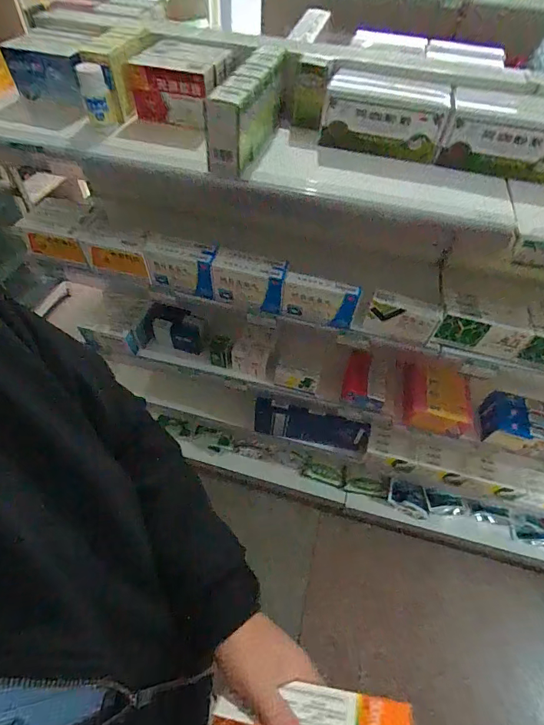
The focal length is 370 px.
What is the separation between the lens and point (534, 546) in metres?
1.251

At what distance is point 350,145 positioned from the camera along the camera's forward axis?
595mm

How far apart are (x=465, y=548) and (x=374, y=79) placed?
138.6 centimetres

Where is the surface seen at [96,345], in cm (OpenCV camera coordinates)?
(-44.0, -4.4, 94.2)

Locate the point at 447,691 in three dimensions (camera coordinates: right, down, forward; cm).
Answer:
(54.1, 101.3, 115.2)

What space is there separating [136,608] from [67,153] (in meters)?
0.627

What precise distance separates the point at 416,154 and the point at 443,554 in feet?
4.172

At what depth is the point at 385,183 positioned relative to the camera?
55.7cm

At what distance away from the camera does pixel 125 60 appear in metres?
0.551

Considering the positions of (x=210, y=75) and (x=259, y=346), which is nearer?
(x=210, y=75)

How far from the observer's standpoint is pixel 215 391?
102.4cm

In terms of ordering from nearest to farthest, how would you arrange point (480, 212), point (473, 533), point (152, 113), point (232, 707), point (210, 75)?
point (232, 707) → point (480, 212) → point (210, 75) → point (152, 113) → point (473, 533)

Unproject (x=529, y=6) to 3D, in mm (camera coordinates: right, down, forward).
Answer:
(965, -1333, 1402)

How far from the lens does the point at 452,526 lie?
1.289 m

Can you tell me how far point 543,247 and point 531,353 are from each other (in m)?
0.227

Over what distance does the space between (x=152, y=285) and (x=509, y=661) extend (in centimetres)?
148.8

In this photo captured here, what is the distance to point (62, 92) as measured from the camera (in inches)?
24.23

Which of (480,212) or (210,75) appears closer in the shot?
(480,212)

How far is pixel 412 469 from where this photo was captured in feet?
3.576

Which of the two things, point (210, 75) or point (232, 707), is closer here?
point (232, 707)

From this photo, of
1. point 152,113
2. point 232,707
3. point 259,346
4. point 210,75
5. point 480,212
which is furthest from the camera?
point 259,346

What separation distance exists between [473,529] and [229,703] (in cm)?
126.9

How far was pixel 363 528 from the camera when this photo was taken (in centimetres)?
137.6
